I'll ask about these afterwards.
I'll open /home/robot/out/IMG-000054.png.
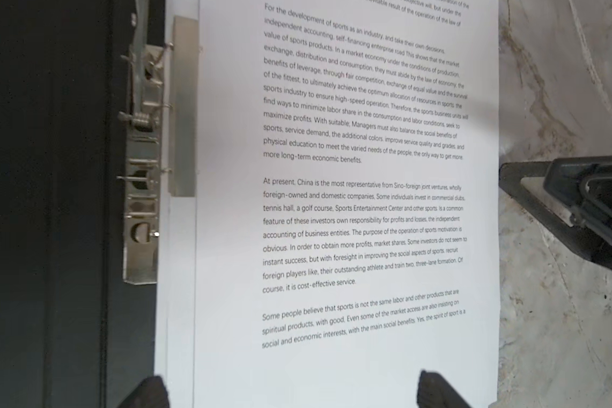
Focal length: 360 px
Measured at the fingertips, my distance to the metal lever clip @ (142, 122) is 0.121 m.
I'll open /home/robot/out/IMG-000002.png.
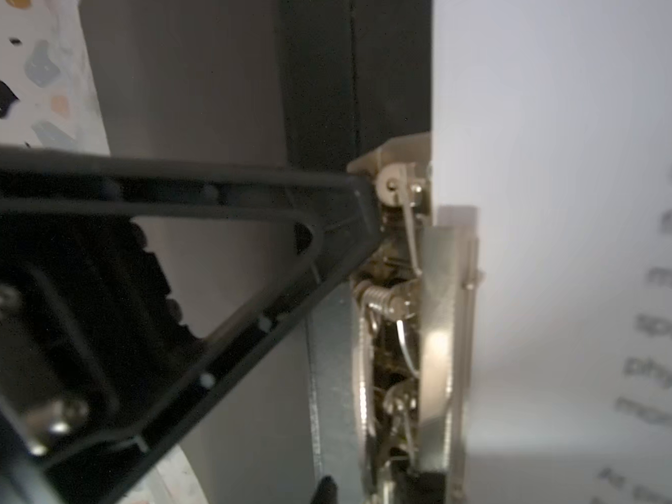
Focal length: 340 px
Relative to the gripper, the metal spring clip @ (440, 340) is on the right.
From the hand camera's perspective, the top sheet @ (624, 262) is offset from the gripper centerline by 0.070 m up.
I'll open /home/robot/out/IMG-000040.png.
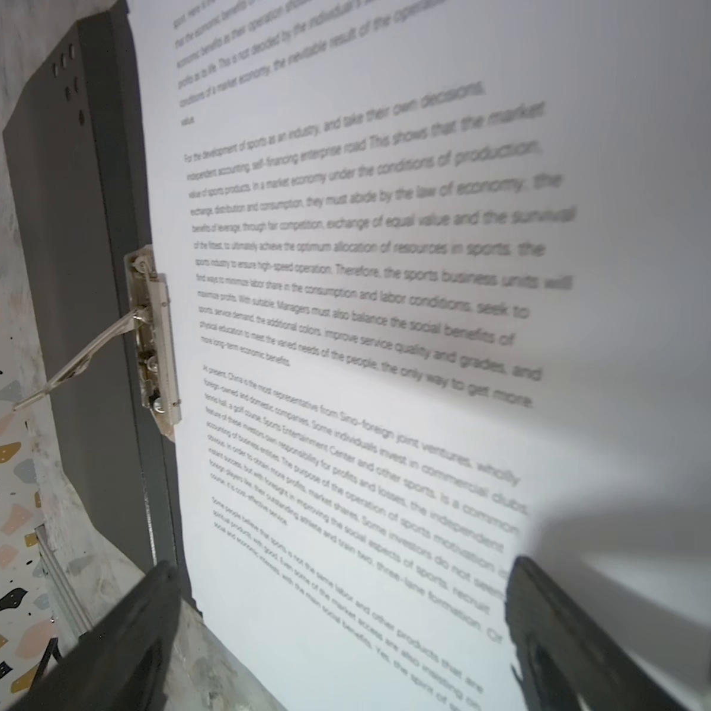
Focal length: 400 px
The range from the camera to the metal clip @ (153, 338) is 0.205 m.
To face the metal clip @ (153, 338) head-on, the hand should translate 0.097 m left and 0.001 m up.
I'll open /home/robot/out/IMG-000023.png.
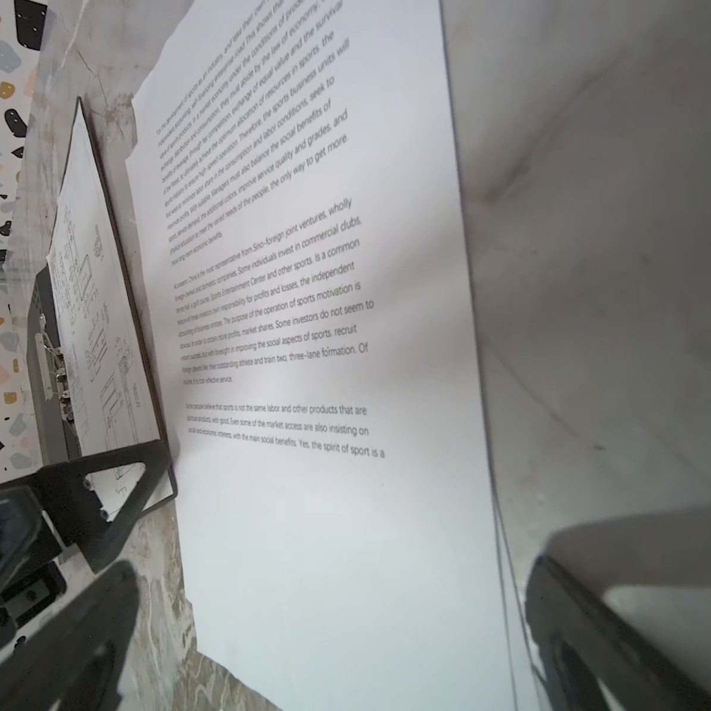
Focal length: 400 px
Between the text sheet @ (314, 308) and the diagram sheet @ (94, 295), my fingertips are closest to the text sheet.
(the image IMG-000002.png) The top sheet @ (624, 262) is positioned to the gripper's right.
